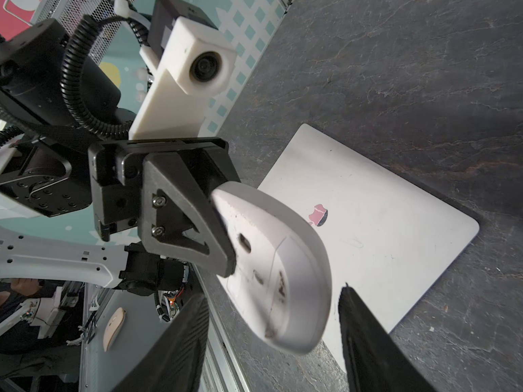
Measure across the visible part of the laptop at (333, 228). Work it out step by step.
True span ≈ 30.6 cm
Edges: (269, 171), (416, 301)
Span in the image = √((416 - 269)² + (301 - 171)²) = 196 px
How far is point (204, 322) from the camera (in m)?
0.093
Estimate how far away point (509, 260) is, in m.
0.217
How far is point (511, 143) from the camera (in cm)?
24.5
